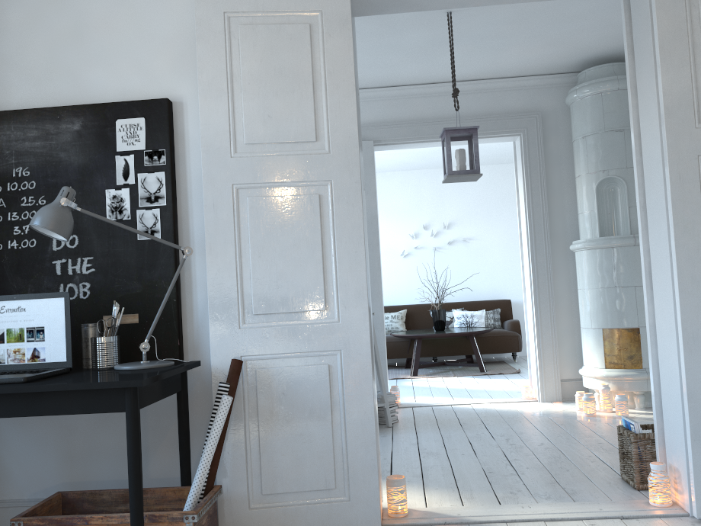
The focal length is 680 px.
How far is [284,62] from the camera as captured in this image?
9.45 ft

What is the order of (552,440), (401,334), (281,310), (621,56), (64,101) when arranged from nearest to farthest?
(281,310) → (64,101) → (552,440) → (621,56) → (401,334)

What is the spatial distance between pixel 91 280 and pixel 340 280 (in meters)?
1.10

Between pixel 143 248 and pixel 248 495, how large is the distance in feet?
3.74

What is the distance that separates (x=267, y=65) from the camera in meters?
2.87

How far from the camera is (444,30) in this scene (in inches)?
186

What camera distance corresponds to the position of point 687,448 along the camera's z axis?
2.81m

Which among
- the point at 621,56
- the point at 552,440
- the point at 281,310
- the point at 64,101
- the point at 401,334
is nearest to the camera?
the point at 281,310

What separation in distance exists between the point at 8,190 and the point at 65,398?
1.22 meters

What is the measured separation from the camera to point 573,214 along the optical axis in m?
5.87

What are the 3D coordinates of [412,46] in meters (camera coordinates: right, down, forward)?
(0.46, -1.60, 5.01)

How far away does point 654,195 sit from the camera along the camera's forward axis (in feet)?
9.78

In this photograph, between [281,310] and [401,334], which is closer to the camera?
[281,310]

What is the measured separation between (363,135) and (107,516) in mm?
4265

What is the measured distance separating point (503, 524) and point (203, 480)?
4.15 ft

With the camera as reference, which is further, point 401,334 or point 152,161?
point 401,334

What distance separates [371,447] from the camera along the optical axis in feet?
9.26

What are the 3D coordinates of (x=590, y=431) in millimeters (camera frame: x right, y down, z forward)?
(1600, 1127, 4507)

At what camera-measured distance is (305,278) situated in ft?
9.31

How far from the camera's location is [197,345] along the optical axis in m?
2.97

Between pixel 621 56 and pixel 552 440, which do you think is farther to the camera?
pixel 621 56

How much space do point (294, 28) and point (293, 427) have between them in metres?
1.69

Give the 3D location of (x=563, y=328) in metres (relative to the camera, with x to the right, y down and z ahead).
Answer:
(1.84, 0.56, 5.83)
